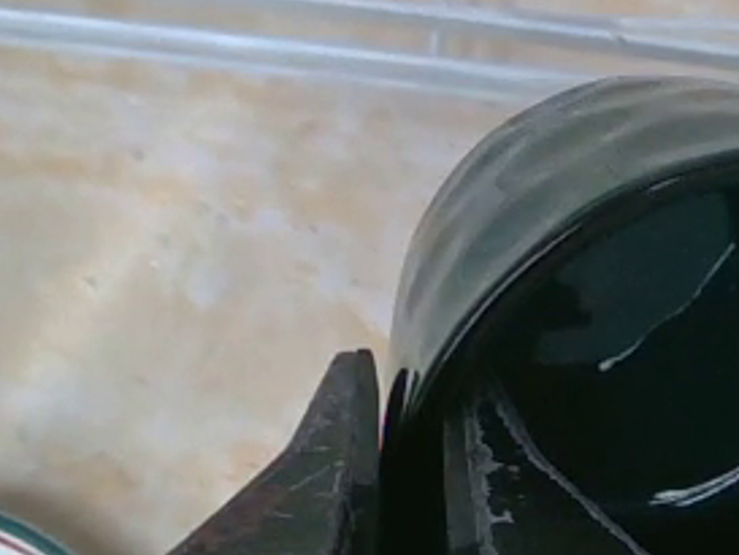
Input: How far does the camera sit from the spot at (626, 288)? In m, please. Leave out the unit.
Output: 0.190
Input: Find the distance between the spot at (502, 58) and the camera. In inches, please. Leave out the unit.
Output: 14.1
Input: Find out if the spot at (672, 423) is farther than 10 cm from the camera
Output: Yes.
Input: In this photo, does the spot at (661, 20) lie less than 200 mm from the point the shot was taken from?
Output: No.
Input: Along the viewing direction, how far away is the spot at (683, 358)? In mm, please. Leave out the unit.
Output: 194
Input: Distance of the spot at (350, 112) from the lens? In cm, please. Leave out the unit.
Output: 36.5
